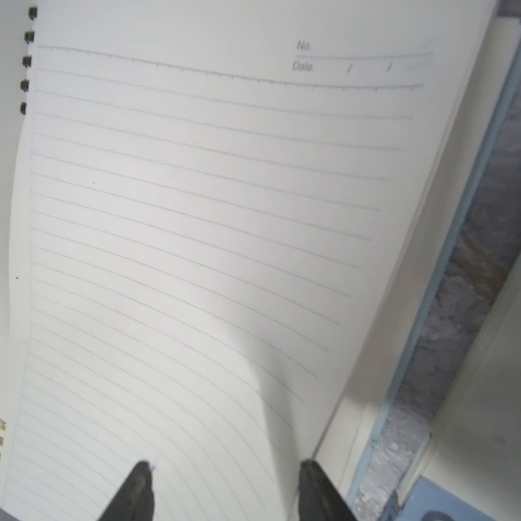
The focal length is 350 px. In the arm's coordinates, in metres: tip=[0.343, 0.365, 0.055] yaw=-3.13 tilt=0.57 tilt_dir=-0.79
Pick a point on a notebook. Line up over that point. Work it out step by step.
Notebook: at (206, 206)
Where the gripper would land: (273, 422)
Gap right in the picture ~ -0.027 m
Gap up in the picture ~ 0.076 m
Picture right, in the arm's axes = (cos(yaw), sin(yaw)) = (cos(-3.13), sin(-3.13)) = (-1.000, -0.012)
Picture up, in the arm's axes = (-sin(yaw), cos(yaw)) = (0.012, -1.000)
Move = gap right * picture right + gap up * picture up = -0.027 * (-1.000, -0.012) + 0.076 * (0.012, -1.000) = (0.028, -0.076) m
New position = tip + move = (0.343, 0.365) + (0.028, -0.076) = (0.371, 0.289) m
Distance to move = sqrt(0.028**2 + (-0.076)**2) = 0.081 m
Lined up before moving (within 0.02 m)? 0.081 >= 0.02, so no
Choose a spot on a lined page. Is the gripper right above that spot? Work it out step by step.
Lined page: at (237, 122)
Where the gripper would land: (273, 422)
Gap right in the picture ~ -0.014 m
Gap up in the picture ~ 0.104 m
Picture right, in the arm's axes = (cos(yaw), sin(yaw)) = (cos(-3.13), sin(-3.13)) = (-1.000, -0.012)
Picture up, in the arm's axes = (-sin(yaw), cos(yaw)) = (0.012, -1.000)
Move = gap right * picture right + gap up * picture up = -0.014 * (-1.000, -0.012) + 0.104 * (0.012, -1.000) = (0.015, -0.104) m
New position = tip + move = (0.343, 0.365) + (0.015, -0.104) = (0.358, 0.261) m
Distance to move = sqrt(0.015**2 + (-0.104)**2) = 0.105 m
Lined up (within 0.02 m)? 0.105 >= 0.02, so no
